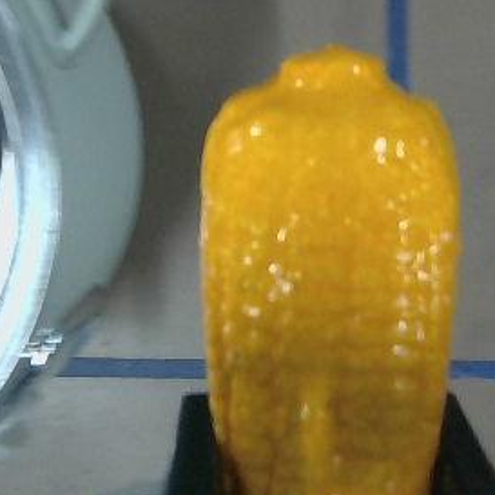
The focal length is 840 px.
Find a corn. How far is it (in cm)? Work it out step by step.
Position in the image: (330, 176)
Opposite edges: (205, 310), (452, 310)
Apparent span = 452 - 205 = 247 px
Actual span ≈ 4.2 cm
Depth = focal length × actual span / apparent span = 840 × 4.2 / 247 = 14.3 cm
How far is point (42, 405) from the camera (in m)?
0.42
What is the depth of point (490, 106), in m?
0.39
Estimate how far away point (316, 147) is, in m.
0.14
